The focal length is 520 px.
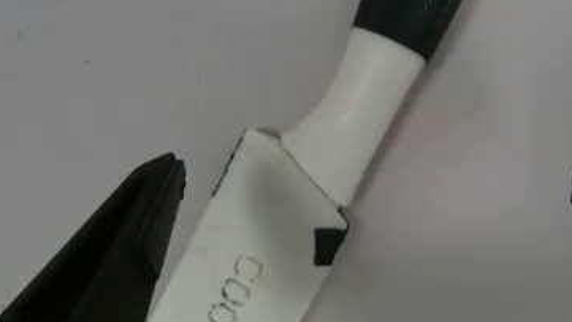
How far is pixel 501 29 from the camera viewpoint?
133 millimetres

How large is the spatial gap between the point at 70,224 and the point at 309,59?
86 millimetres

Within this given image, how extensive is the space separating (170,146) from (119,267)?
6.9cm

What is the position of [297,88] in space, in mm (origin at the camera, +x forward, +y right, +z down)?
(145, 3, -20)

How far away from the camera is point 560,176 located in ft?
0.43

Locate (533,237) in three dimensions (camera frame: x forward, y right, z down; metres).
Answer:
(0.135, 0.068, 0.021)

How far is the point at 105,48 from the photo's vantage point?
0.495 feet

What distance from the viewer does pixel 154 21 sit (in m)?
0.15

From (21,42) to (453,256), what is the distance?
5.33 inches

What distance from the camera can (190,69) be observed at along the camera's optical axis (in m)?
0.15

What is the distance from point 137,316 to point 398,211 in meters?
0.08

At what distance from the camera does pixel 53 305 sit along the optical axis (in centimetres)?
8.3

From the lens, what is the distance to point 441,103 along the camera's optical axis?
14.0cm

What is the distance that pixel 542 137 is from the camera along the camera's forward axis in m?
0.13

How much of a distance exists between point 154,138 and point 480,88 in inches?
3.68

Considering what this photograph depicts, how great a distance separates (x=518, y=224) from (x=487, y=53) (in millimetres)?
48

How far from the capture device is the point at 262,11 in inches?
5.70

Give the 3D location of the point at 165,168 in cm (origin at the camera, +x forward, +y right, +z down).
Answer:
(11.5, -2.5, 0.2)
